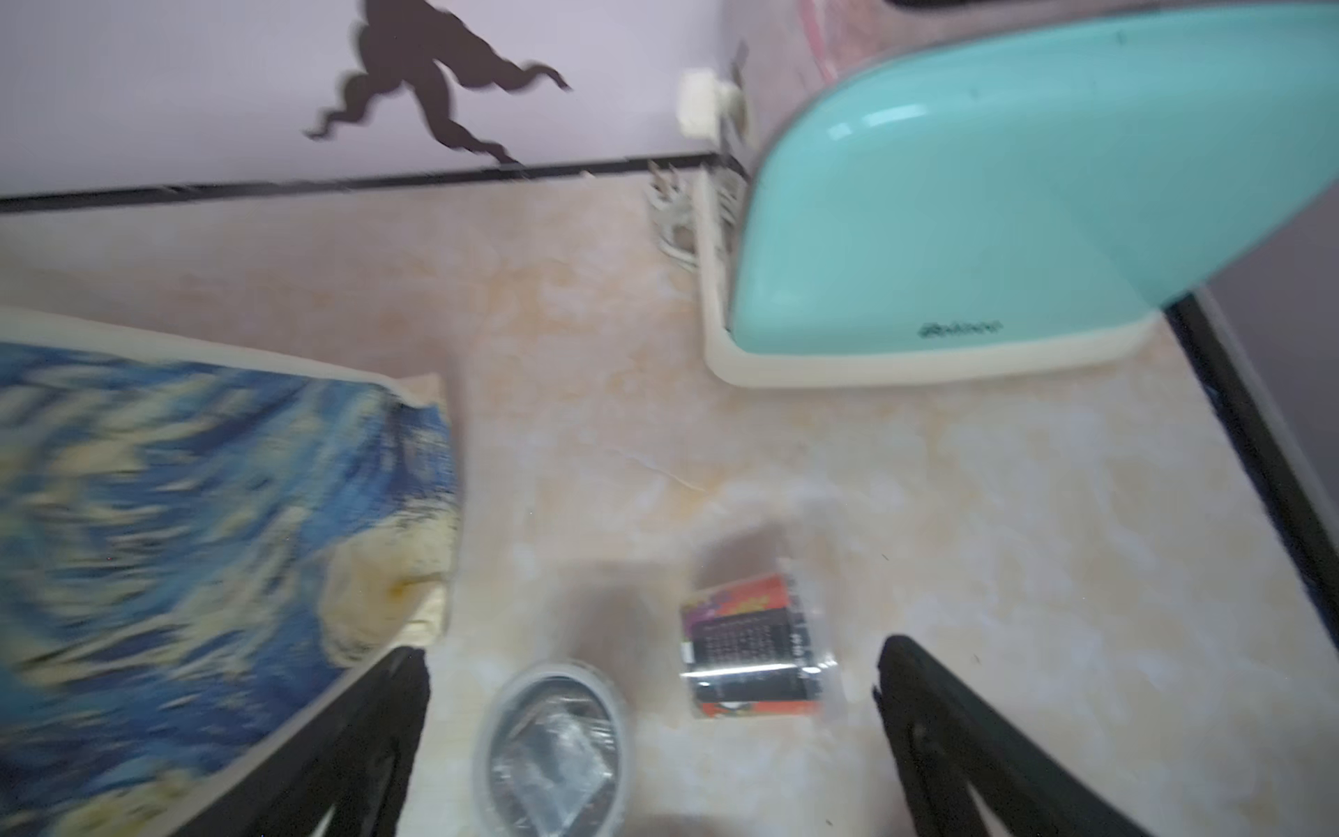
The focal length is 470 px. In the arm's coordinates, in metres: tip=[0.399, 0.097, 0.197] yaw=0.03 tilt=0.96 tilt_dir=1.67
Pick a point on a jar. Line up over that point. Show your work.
Jar: pixel (554, 766)
Where the gripper would land: (683, 675)
Offset right in the picture ≈ -0.055 m
Offset up in the picture ≈ -0.033 m
Picture right, in the arm's axes = (cos(yaw), sin(yaw)) = (cos(0.03), sin(0.03)) = (1.000, 0.030)
Picture up, in the arm's axes = (-sin(yaw), cos(yaw)) = (-0.030, 1.000)
Move = offset right × picture right + offset up × picture up = -0.055 × (1.000, 0.030) + (-0.033) × (-0.030, 1.000) = (-0.054, -0.035) m
Goal = tip + move = (0.399, 0.097) + (-0.054, -0.035) = (0.345, 0.062) m
Length of the move = √((-0.054)² + (-0.035)²) = 0.064 m
Lined up before moving (within 0.02 m)? 0.064 ≥ 0.02, so no
